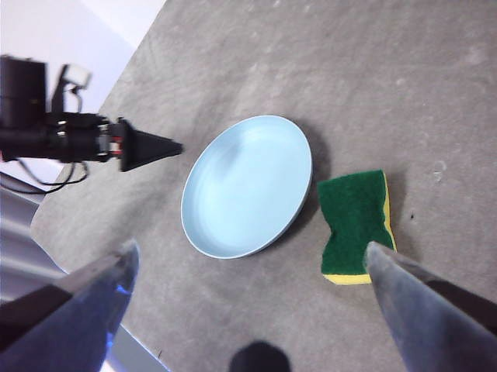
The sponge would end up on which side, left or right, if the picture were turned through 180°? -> left
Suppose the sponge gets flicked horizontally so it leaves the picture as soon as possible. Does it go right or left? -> right
